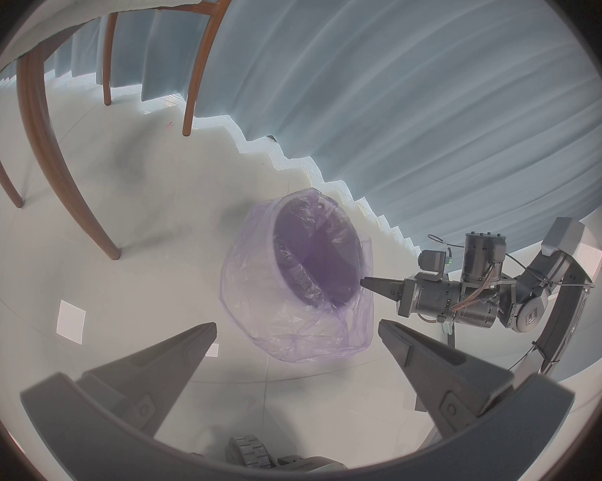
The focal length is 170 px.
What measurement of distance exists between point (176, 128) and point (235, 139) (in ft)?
0.71

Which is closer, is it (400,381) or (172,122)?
(172,122)

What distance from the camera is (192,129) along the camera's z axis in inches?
18.23

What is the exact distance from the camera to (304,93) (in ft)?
1.53

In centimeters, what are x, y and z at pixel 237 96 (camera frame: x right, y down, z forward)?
(-21.9, -51.4, 47.9)

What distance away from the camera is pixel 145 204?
33.2 cm

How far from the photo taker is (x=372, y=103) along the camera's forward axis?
0.47 meters

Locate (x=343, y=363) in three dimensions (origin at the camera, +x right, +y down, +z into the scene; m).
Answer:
(0.157, 0.449, 0.547)

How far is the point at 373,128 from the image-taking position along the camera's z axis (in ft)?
1.71

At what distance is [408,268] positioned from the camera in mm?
1141

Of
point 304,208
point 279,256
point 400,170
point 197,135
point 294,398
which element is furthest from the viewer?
point 400,170

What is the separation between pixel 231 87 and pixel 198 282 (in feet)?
2.00

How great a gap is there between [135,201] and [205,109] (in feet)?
1.25

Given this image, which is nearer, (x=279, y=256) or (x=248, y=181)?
(x=279, y=256)

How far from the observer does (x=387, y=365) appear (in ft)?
2.29

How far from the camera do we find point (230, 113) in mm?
539

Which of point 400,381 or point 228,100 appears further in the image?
point 400,381

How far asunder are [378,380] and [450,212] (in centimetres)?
100.2

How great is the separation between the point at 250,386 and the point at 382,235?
996 millimetres

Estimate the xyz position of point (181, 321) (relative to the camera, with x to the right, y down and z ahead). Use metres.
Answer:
(-0.266, 0.183, 0.315)

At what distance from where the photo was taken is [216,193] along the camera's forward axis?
463 millimetres

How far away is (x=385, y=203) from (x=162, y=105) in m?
1.10

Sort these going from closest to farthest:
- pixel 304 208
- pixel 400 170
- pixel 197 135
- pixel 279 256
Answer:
pixel 279 256
pixel 304 208
pixel 197 135
pixel 400 170
